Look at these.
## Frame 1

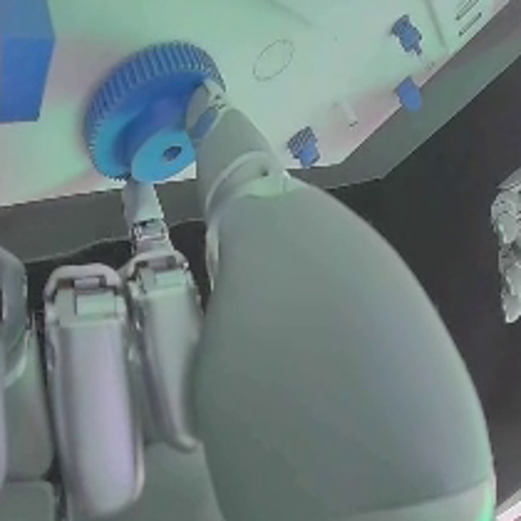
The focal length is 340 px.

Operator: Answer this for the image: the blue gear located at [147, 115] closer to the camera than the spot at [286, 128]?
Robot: Yes.
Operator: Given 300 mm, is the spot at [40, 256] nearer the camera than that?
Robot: Yes.
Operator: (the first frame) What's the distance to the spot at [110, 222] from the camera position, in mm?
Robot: The range from the camera to the spot at [110, 222] is 202 mm.
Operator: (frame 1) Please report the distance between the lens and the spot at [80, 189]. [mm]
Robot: Measured from the camera, the spot at [80, 189] is 145 mm away.
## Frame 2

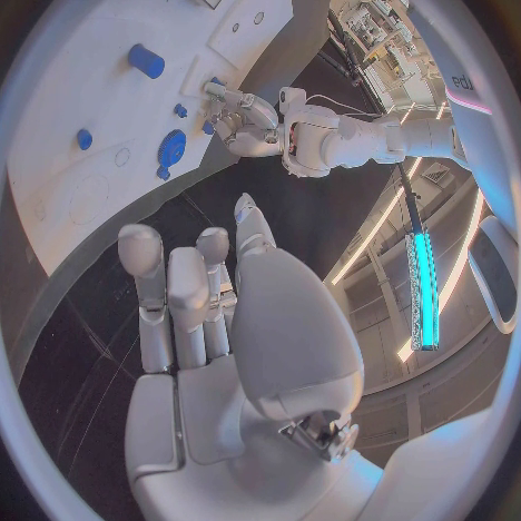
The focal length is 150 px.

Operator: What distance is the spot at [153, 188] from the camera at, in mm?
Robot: The distance between the lens and the spot at [153, 188] is 239 mm.
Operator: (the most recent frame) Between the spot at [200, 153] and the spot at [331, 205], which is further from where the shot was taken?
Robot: From the camera's viewpoint, the farther of the spot at [331, 205] and the spot at [200, 153] is the spot at [331, 205].
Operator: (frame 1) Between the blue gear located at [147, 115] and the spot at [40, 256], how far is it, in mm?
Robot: The distance from the spot at [40, 256] to the blue gear located at [147, 115] is 128 mm.
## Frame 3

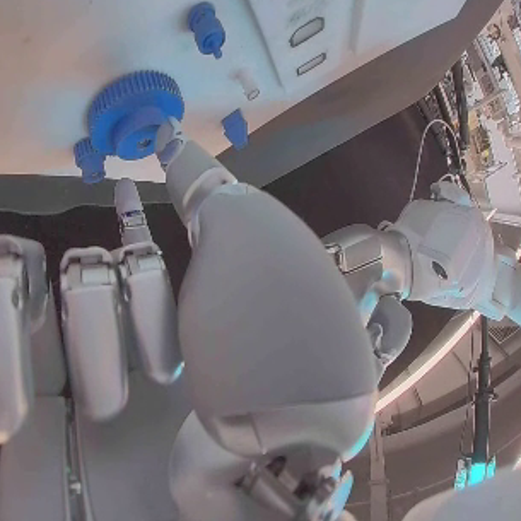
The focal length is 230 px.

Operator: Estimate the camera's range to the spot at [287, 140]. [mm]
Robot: The distance from the camera to the spot at [287, 140] is 341 mm.
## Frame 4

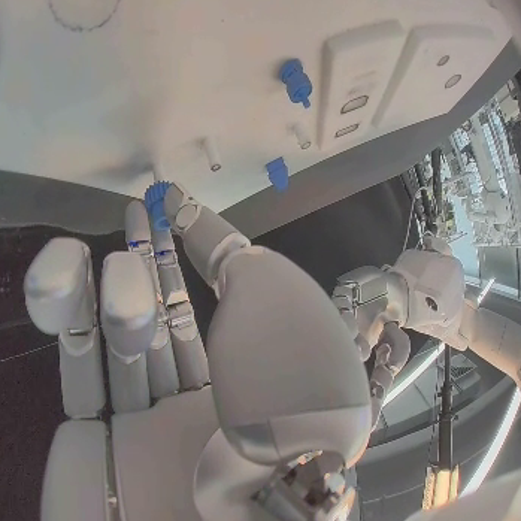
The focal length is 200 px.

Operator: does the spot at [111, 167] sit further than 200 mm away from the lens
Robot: No.
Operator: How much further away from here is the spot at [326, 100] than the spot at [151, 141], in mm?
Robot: Relative to the camera, the spot at [326, 100] is deeper than the spot at [151, 141] by 24 mm.
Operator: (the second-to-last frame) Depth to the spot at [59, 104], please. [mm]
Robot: Relative to the camera, the spot at [59, 104] sits at a depth of 71 mm.
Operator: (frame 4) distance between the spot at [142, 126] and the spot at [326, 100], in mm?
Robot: Straight-line distance, the spot at [142, 126] to the spot at [326, 100]: 119 mm.
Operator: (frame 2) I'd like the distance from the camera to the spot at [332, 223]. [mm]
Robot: By my estimate, the spot at [332, 223] is 1178 mm from the camera.
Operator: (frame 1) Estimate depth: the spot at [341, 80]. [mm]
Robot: The range from the camera to the spot at [341, 80] is 208 mm.
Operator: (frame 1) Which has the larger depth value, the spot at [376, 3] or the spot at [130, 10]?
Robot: In terms of distance to the camera, between the spot at [376, 3] and the spot at [130, 10] the larger belongs to the spot at [376, 3].
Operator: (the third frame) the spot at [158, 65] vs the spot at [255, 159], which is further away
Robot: Between the spot at [158, 65] and the spot at [255, 159], the object deeper in the scene is the spot at [255, 159].
